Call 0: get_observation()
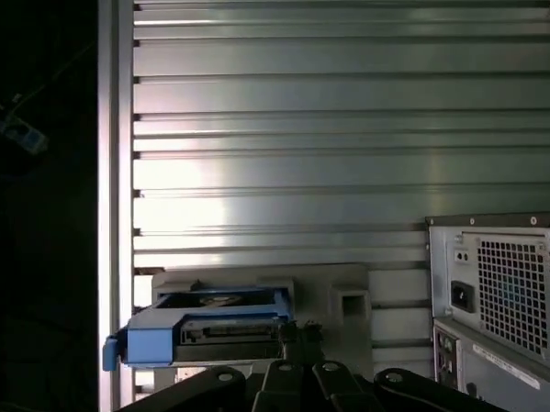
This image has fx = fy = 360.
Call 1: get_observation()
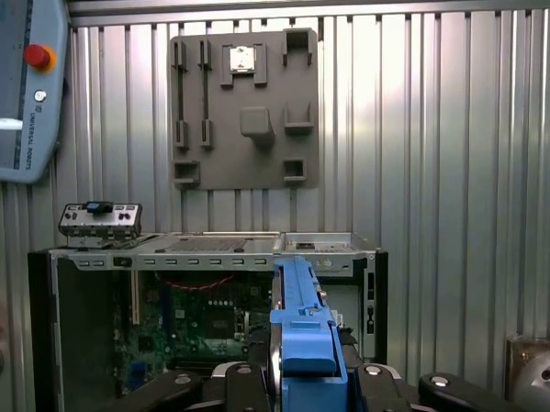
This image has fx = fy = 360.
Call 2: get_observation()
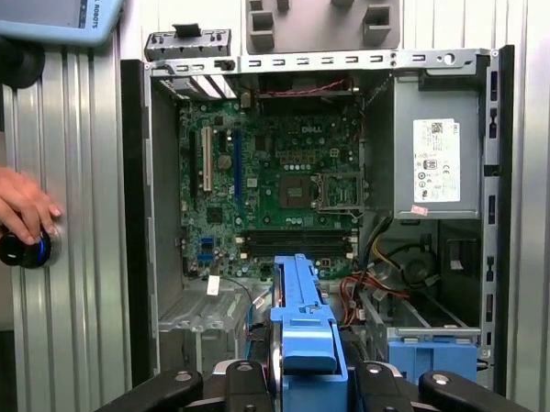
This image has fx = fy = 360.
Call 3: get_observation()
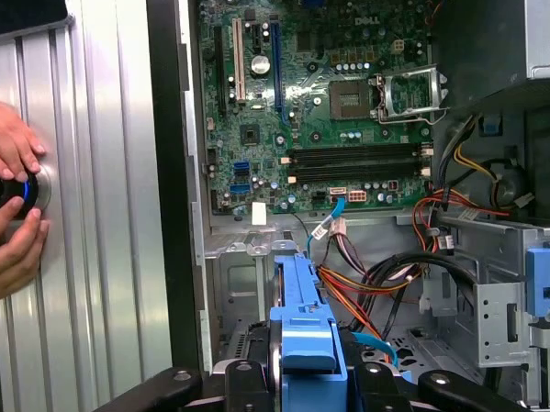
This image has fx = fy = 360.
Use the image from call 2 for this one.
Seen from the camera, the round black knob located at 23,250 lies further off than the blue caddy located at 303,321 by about 35 cm.
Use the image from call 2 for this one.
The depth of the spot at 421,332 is 34 cm.
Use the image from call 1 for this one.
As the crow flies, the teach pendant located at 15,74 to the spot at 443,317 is 69 cm.
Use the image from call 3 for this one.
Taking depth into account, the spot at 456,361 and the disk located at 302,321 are 30 cm apart.
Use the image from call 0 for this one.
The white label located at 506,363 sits 25 cm from the camera.
